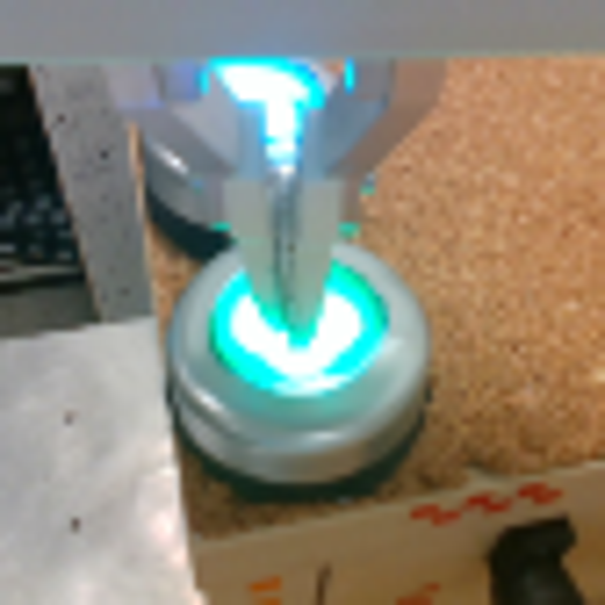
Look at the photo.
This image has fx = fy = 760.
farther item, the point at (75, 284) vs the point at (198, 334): point at (75, 284)
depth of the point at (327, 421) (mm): 178
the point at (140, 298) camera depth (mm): 1636
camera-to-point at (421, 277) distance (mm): 249
